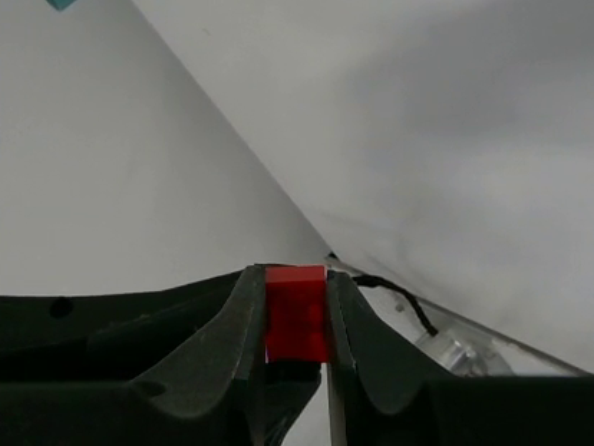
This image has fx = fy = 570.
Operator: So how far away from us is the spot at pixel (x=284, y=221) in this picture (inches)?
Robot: That's 37.1 in.
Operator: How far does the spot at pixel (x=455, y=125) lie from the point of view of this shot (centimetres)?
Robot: Around 32.8 cm.
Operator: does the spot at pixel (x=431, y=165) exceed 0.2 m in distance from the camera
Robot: yes
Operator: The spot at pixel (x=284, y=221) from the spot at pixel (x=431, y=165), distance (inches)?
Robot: About 22.2 in apart.
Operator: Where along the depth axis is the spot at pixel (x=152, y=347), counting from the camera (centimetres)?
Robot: Roughly 17.4 cm from the viewpoint.
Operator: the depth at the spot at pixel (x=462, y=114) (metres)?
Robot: Roughly 0.313 m.
